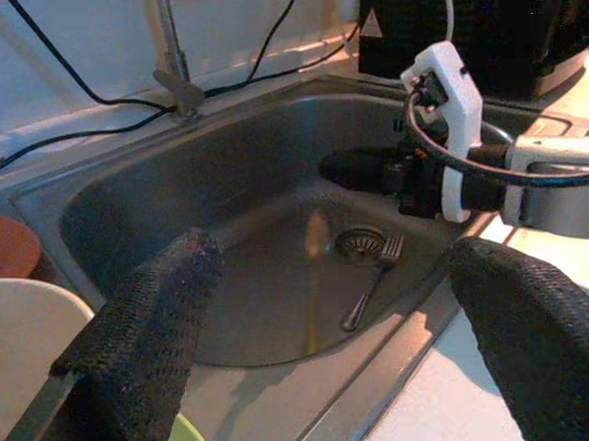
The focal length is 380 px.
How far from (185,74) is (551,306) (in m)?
0.524

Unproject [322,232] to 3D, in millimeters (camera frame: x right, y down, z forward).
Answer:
(39, 10, 583)

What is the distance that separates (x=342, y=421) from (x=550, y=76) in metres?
0.513

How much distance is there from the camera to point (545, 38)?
449 millimetres

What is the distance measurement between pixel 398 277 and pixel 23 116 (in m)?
0.500

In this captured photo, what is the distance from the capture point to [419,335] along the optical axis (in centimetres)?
22.1

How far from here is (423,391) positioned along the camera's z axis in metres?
0.205

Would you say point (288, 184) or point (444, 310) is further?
point (288, 184)

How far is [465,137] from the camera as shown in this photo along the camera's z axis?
0.231 meters

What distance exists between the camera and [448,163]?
17.6 cm

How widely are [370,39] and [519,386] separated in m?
0.605

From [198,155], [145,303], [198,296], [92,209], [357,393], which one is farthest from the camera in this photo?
[198,155]

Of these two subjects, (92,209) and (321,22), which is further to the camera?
(321,22)

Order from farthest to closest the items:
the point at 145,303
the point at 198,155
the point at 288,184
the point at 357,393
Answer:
1. the point at 288,184
2. the point at 198,155
3. the point at 357,393
4. the point at 145,303

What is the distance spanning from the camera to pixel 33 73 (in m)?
0.416

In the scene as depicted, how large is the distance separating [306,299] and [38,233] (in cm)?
30.2

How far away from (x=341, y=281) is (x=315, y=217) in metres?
0.139

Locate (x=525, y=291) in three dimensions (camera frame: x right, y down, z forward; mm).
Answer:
(45, 13, 73)

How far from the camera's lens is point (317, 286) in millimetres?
500

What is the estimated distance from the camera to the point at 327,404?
0.197 meters

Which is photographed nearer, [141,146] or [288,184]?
[141,146]

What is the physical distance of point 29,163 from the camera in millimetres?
432

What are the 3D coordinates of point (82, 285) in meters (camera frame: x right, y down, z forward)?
(-0.162, 0.044, 0.278)
